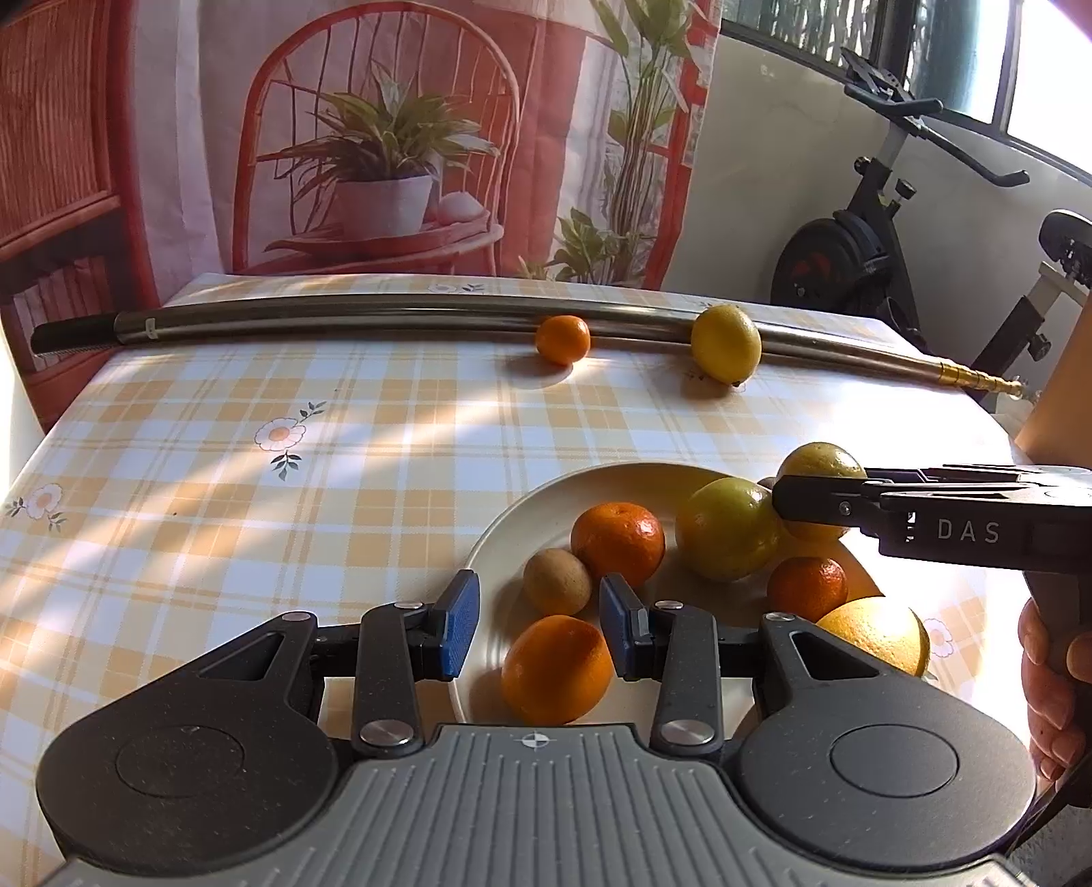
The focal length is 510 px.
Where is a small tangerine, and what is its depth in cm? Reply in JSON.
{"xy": [563, 338], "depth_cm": 34.5}
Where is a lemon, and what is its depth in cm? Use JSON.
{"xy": [726, 342], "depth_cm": 34.8}
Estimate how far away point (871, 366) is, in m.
0.438
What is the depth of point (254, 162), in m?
0.448
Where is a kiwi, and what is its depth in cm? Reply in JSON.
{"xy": [555, 580], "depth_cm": 18.6}
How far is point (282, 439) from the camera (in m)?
0.267
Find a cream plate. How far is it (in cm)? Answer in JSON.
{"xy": [519, 518], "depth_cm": 21.0}
